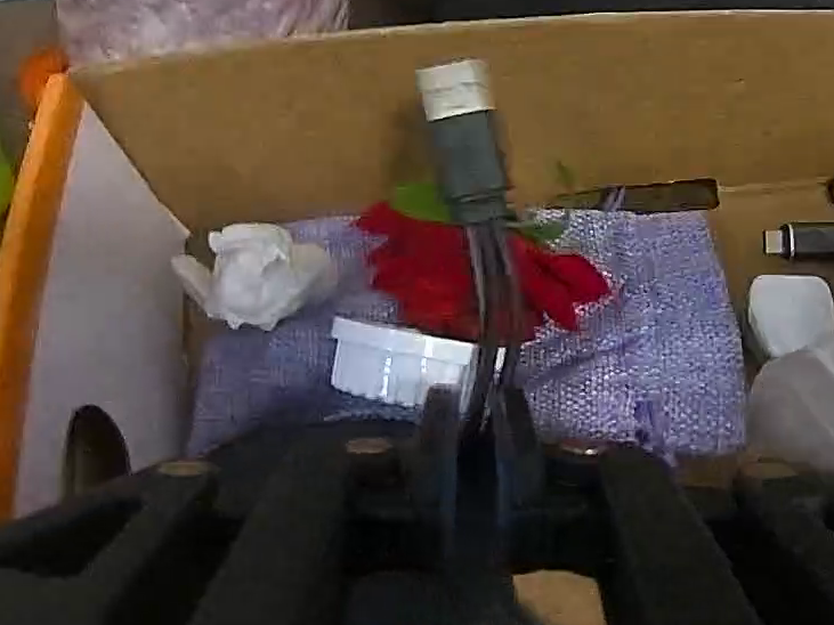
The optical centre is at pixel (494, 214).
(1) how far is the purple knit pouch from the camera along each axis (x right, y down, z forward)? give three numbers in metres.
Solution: (0.037, 0.033, 0.196)
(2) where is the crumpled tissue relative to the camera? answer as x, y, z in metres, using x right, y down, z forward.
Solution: (-0.052, 0.018, 0.192)
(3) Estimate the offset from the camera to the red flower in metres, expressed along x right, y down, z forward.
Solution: (-0.012, 0.015, 0.199)
